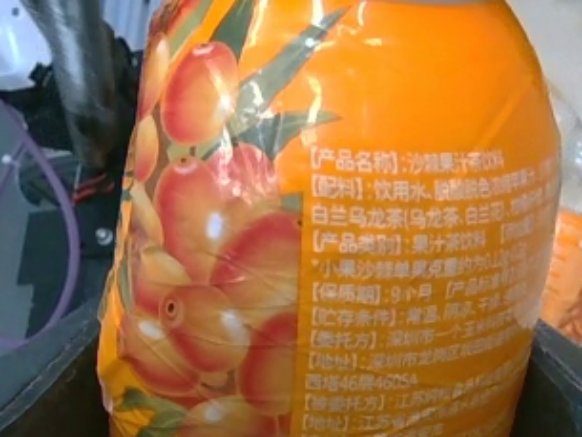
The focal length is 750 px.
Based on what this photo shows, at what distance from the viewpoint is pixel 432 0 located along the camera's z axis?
0.274 ft

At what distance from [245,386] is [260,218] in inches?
0.77

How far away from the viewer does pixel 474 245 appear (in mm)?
82

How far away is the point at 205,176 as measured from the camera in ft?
0.263

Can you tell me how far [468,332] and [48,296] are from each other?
22.32 inches

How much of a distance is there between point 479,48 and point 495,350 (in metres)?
0.036

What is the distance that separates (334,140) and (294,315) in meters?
0.019

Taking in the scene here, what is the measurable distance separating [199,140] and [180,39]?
0.55 inches

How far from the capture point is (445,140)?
0.262ft

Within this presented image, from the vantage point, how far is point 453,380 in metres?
0.088

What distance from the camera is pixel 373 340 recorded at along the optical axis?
0.269 ft

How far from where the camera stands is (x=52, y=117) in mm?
533

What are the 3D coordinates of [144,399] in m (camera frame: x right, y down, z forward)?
(-0.018, 0.022, 0.091)

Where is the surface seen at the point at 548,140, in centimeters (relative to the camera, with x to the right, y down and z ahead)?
(3.2, -1.0, 9.2)

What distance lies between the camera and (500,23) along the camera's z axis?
9.0cm

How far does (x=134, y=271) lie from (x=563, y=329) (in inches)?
15.65

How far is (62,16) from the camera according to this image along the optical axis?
0.095 m

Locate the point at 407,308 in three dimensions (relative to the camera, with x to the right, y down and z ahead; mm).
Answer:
(13, 10, 82)
